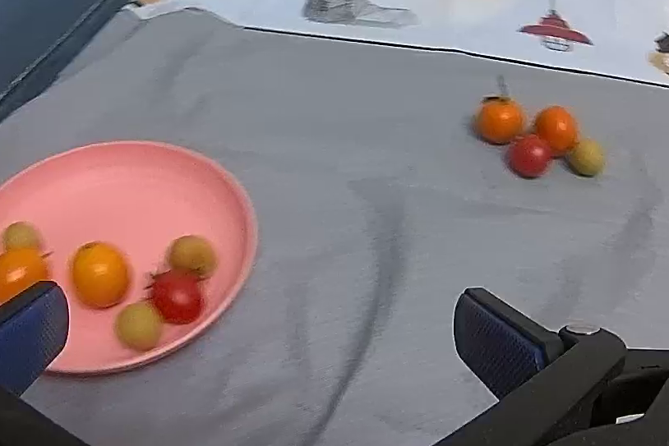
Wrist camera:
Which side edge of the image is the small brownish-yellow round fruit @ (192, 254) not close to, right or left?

right

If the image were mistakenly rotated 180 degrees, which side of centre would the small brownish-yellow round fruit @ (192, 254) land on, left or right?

right

